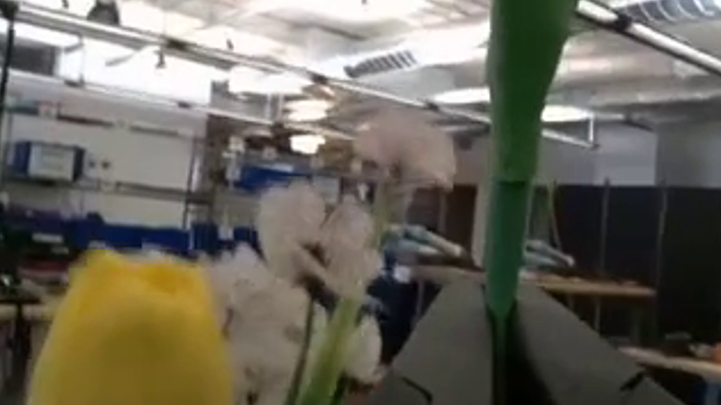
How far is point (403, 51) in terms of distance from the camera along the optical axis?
554.8 cm

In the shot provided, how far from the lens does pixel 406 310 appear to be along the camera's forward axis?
419.6 centimetres

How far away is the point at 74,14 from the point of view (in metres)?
4.96

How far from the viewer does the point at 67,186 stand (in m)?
4.68

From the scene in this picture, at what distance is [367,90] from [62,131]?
2.09 metres

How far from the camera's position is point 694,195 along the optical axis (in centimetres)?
483.0

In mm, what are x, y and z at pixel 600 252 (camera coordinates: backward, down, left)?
(-5078, 354, -1700)

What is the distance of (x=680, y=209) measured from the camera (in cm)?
486.0

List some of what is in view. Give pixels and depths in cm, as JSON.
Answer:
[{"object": "green stem", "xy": [509, 46], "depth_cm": 8.7}]

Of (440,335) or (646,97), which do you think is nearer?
(440,335)

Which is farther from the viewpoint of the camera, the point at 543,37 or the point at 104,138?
the point at 104,138

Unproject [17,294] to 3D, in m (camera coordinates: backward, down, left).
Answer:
(-2.654, 0.310, 1.157)

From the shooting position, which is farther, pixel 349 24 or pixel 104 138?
pixel 349 24

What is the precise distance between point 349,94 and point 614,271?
229.7 cm

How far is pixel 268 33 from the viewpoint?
5.40m

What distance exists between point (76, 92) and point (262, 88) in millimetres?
1194

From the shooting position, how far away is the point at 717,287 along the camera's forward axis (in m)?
4.60

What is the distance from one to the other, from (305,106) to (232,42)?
0.67 metres
